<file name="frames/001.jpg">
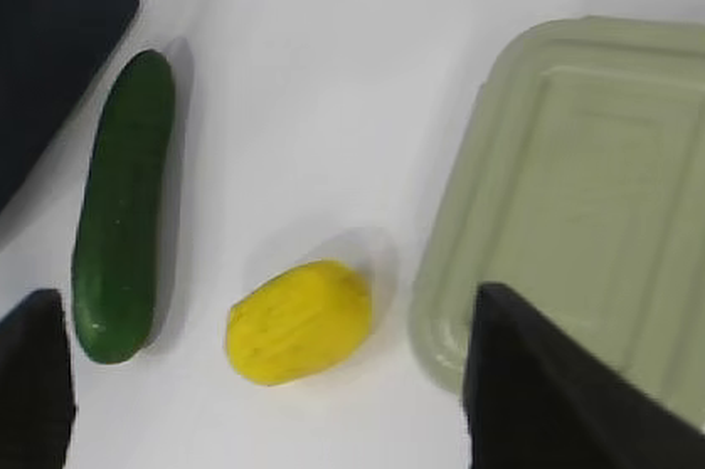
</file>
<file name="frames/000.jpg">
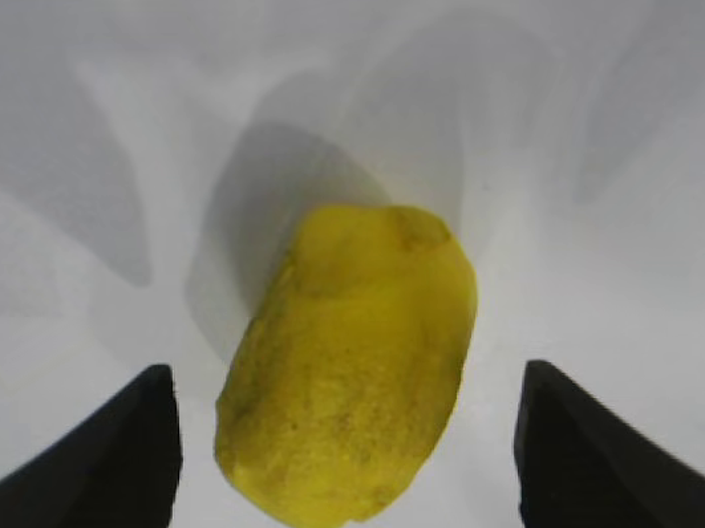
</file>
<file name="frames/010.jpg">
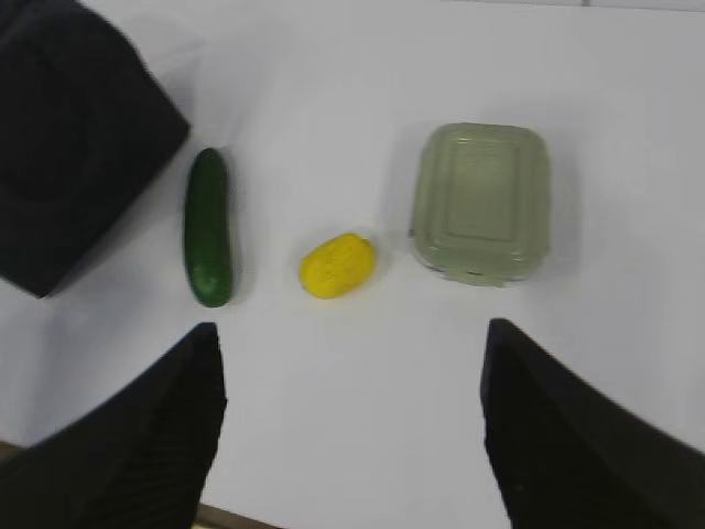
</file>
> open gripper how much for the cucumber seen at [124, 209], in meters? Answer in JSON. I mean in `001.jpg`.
{"result_m": 0.041}
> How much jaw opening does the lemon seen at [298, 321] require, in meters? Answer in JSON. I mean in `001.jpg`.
{"result_m": 0.045}
